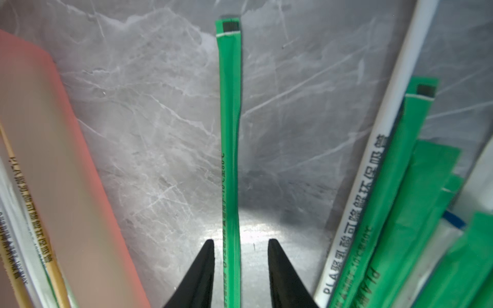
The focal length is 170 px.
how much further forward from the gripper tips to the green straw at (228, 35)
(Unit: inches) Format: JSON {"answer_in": 2.1}
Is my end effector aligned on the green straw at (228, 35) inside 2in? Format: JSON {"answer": false}
